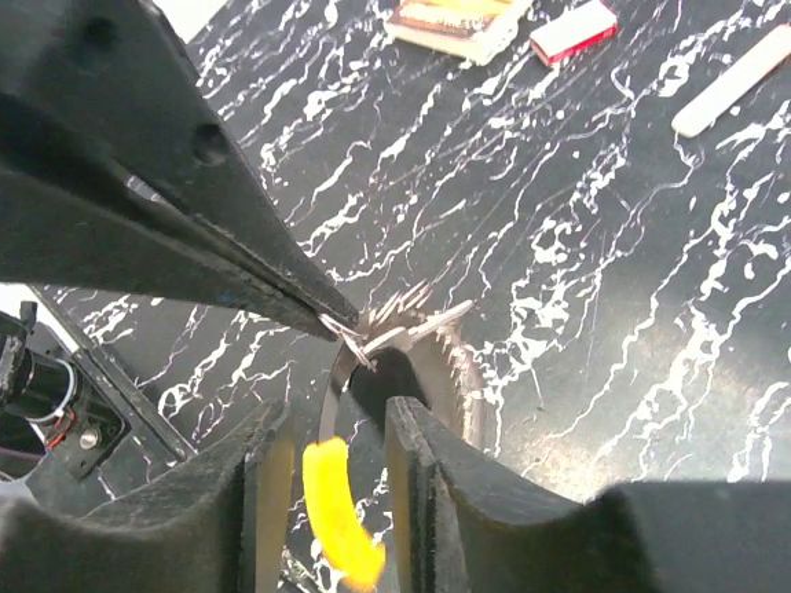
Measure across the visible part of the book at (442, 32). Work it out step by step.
Actual size ≈ 13.8 cm
Edge pixels: (388, 32), (516, 32)
Apparent size = 516 − 388 = 128 px
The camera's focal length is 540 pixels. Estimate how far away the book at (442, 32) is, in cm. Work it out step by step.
Distance = focal length × actual size ÷ apparent size = 540 × 13.8 ÷ 128 = 58.2 cm
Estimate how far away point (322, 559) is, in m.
0.41
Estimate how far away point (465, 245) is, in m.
0.47
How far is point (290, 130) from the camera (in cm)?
59.4
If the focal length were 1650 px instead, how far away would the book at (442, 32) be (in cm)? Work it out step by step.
Distance = focal length × actual size ÷ apparent size = 1650 × 13.8 ÷ 128 = 177.9 cm
